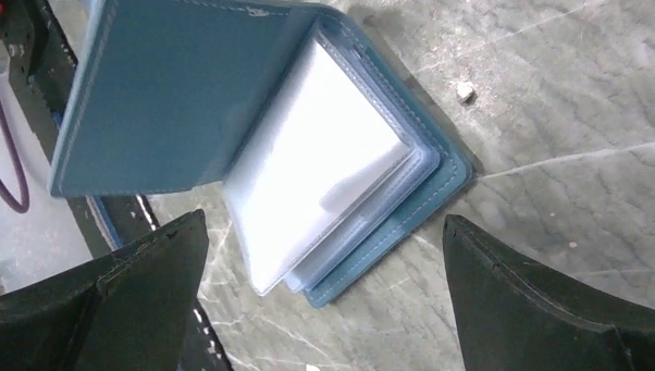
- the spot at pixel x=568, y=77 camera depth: 0.127 meters
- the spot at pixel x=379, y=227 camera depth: 0.174 meters
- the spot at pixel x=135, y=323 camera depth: 0.100 meters
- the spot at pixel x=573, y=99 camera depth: 0.127 meters
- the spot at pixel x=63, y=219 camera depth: 0.436 meters
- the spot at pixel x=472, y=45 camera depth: 0.143 meters
